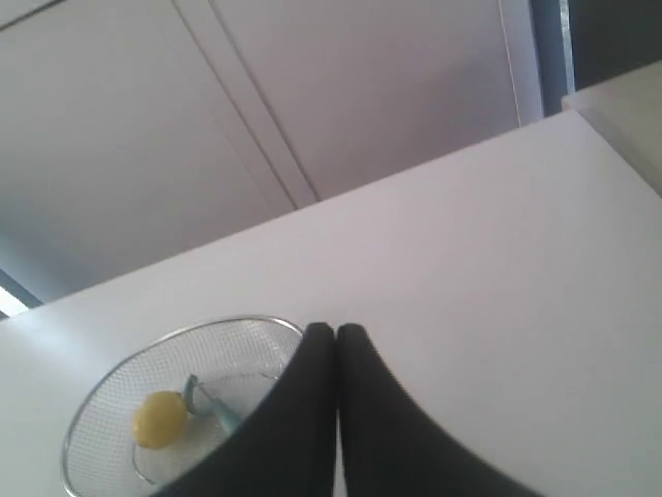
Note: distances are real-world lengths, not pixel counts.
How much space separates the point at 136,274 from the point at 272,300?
0.309 m

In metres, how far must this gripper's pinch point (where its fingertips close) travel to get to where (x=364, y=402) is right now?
0.042

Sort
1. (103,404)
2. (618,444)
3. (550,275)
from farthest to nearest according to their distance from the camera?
(103,404), (550,275), (618,444)

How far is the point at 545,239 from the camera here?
611 mm

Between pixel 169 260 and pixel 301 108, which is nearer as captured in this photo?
pixel 169 260

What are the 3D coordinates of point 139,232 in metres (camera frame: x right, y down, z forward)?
(-0.501, 0.018, 1.347)

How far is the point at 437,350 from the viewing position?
1.846 feet

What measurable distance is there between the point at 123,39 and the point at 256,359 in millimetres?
720

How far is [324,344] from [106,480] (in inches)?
24.19

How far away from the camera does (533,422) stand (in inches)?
18.55

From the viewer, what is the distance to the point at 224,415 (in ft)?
1.971

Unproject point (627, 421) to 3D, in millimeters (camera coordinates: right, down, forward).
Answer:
(255, 168, 442)

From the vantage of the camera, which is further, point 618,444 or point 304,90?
point 304,90

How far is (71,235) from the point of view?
134.5cm

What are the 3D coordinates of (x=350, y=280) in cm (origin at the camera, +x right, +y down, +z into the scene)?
(2.7, 7.3, 68.7)

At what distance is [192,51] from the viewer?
1029 mm

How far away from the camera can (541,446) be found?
454 mm

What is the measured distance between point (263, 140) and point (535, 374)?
0.836m

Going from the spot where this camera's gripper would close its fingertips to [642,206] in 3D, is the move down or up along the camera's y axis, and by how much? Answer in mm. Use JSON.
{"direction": "up", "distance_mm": 56}

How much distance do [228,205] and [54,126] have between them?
419 millimetres

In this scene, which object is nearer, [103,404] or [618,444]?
[618,444]

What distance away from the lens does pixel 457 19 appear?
1013mm

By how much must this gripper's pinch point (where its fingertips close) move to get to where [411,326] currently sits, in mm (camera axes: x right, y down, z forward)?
(94, 84, 478)

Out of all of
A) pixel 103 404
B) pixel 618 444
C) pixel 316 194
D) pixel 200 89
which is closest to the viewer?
pixel 618 444

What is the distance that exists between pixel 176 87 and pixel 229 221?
385mm

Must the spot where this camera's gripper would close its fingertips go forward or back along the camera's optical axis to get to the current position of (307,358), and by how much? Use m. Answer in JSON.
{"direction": "back", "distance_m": 0.028}

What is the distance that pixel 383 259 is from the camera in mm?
691
